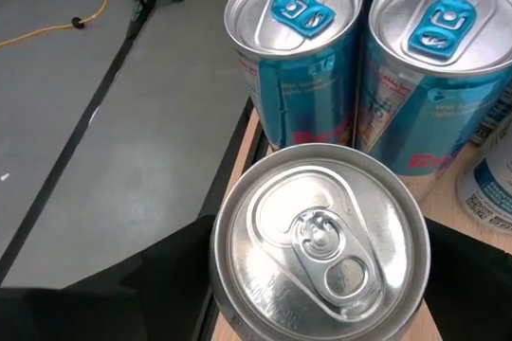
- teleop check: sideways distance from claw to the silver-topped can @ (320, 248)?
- right 0.1cm
